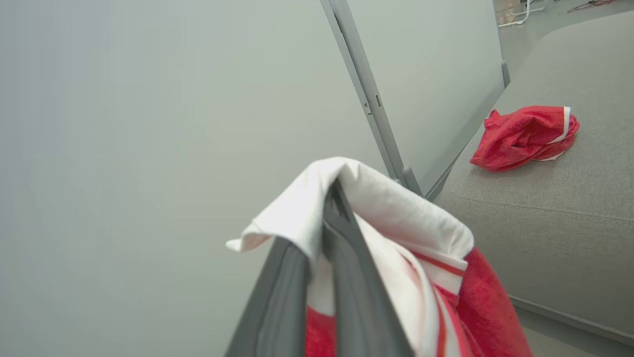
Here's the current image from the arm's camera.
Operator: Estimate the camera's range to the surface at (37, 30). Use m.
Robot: 0.311
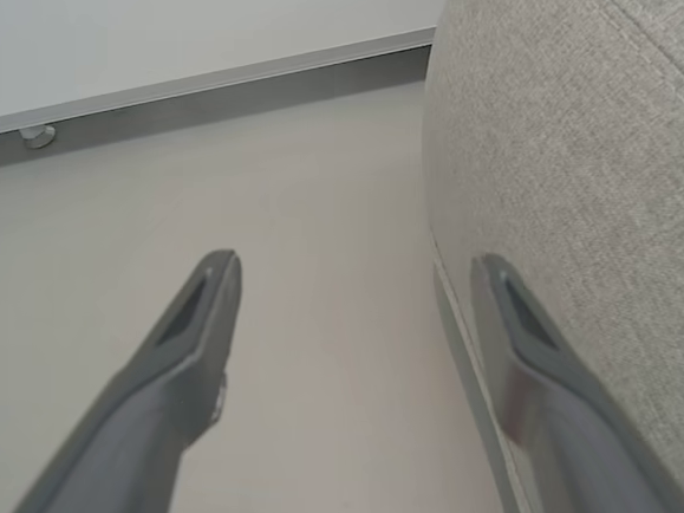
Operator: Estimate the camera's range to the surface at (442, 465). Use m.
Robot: 0.432
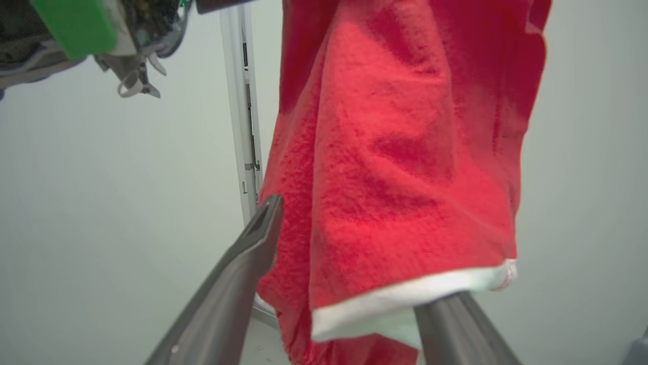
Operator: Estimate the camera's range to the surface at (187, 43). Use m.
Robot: 0.520
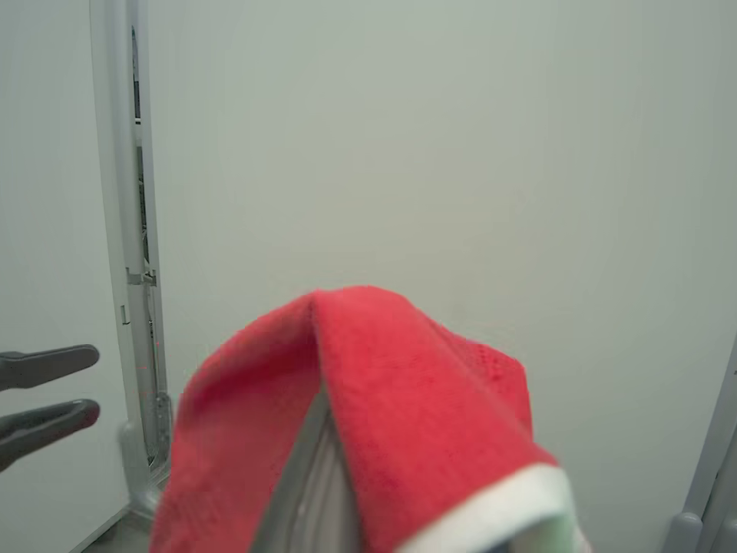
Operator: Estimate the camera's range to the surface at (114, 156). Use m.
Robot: 0.595
